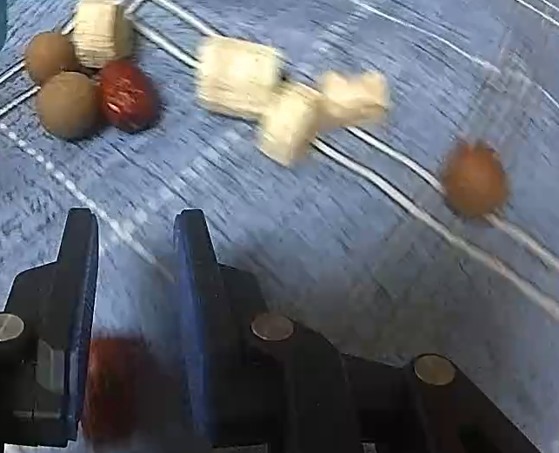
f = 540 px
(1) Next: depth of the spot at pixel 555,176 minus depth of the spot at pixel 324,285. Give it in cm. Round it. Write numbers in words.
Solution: three centimetres
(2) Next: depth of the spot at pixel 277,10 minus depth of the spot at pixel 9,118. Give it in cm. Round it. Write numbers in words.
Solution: four centimetres
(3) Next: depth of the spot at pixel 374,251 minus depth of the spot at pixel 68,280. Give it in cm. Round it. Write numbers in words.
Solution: nine centimetres
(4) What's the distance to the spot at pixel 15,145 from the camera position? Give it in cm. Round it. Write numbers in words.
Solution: seventeen centimetres
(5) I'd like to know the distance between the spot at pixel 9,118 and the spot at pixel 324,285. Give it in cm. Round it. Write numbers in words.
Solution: thirteen centimetres
